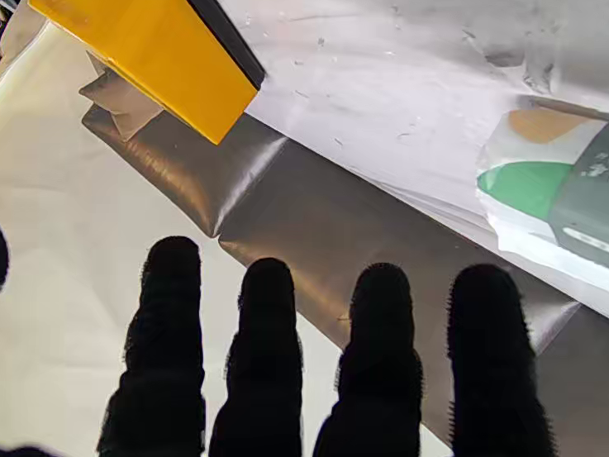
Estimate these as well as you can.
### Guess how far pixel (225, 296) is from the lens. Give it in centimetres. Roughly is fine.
59

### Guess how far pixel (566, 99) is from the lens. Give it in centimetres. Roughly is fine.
18

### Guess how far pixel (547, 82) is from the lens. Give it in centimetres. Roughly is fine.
18

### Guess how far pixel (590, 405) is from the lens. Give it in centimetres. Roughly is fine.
46

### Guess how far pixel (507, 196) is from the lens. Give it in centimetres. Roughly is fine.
19

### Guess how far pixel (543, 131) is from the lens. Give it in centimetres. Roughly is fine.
18

